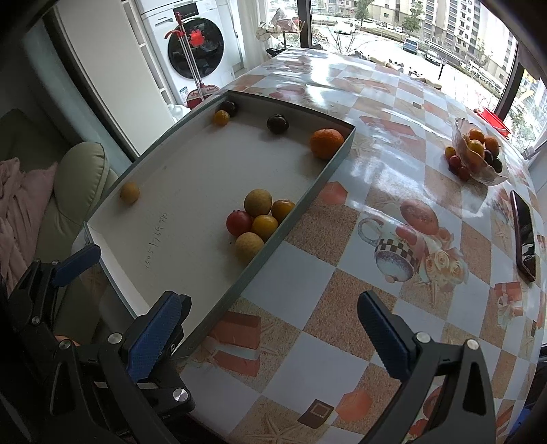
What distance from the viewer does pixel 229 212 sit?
0.683 ft

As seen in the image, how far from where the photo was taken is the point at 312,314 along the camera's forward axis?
6.32 inches

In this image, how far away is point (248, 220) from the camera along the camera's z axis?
0.180 m

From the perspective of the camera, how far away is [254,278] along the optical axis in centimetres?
17.9

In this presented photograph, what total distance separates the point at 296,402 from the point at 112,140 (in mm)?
1062

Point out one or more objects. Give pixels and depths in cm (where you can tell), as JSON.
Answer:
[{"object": "shallow white tray", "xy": [191, 171], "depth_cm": 24.1}, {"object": "large orange", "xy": [326, 143], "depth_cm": 20.2}, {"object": "glass bowl", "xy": [477, 155]}, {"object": "phone", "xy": [522, 234]}, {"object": "checked tablecloth", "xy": [342, 279], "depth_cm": 17.1}, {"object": "yellow fruit", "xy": [130, 192], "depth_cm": 21.8}]

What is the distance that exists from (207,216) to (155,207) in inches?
2.86

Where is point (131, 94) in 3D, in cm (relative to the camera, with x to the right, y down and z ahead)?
(-57.4, -58.6, 59.8)

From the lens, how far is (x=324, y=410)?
12.0 centimetres

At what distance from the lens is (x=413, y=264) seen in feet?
0.544

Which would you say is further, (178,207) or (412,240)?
(178,207)

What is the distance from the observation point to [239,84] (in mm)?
351

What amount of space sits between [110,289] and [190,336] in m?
0.139

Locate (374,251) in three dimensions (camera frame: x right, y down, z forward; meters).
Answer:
(0.099, 0.017, 0.177)

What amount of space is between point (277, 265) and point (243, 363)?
0.091 meters

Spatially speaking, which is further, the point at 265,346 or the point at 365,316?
the point at 265,346

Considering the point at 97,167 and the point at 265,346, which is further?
the point at 97,167

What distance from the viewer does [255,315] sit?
16.5cm
